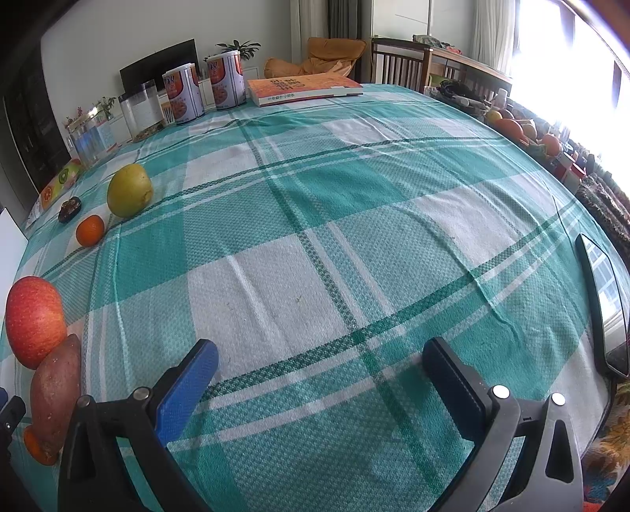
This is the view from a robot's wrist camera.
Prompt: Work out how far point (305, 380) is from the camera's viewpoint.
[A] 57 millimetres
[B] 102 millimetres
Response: B

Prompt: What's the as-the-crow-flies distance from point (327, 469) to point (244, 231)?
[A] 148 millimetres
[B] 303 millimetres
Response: A

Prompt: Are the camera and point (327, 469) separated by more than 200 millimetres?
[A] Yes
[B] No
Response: B

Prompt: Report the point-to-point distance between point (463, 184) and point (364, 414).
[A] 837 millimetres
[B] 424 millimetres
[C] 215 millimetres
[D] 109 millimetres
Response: C

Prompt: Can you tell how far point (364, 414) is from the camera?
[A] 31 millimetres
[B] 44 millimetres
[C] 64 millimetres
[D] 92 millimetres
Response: D

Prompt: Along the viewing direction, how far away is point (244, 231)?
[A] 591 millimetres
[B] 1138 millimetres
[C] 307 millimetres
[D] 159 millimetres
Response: D

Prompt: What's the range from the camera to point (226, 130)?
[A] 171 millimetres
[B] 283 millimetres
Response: B

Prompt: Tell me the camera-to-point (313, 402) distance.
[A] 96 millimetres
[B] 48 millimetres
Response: A

